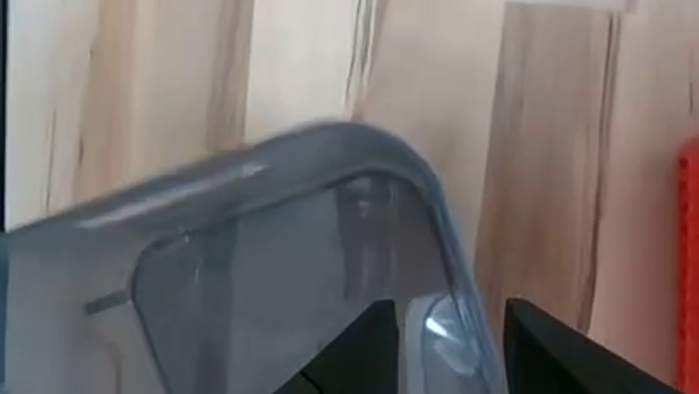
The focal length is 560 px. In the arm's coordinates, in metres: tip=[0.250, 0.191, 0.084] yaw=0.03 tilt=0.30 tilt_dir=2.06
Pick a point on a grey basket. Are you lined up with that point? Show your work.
Grey basket: pixel (442, 330)
Where the gripper would land: (463, 258)
Gap right in the image ≈ -0.007 m
Gap up in the image ≈ -0.027 m
Image right, in the arm's axes = (cos(yaw), sin(yaw)) = (cos(0.03), sin(0.03)) = (1.000, 0.030)
Image up, in the arm's axes = (-sin(yaw), cos(yaw)) = (-0.030, 1.000)
Move = gap right · image right + gap up · image up = -0.007 · (1.000, 0.030) + (-0.027) · (-0.030, 1.000) = (-0.006, -0.027) m
New position = tip + move = (0.250, 0.191) + (-0.006, -0.027) = (0.244, 0.164) m
Distance to move = √((-0.006)² + (-0.027)²) = 0.028 m
Lined up (within 0.02 m)? 0.028 ≥ 0.02, so no
